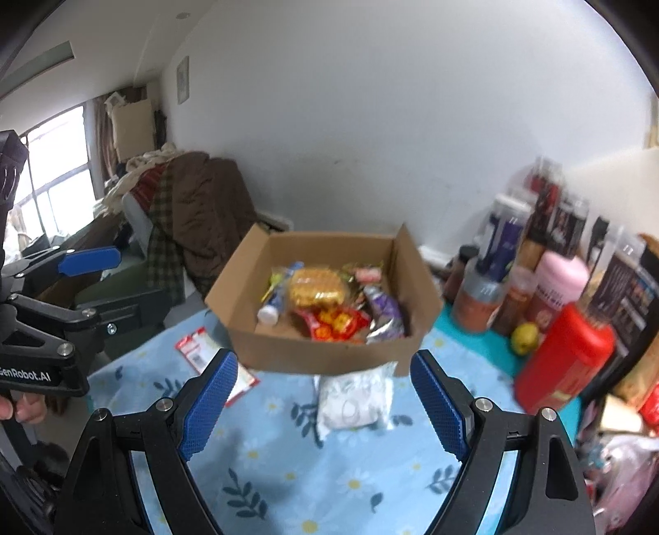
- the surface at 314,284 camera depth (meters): 0.371
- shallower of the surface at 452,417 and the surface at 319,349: surface at 452,417
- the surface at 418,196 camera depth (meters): 0.561
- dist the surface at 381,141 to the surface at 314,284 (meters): 0.437
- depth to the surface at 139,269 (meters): 0.803
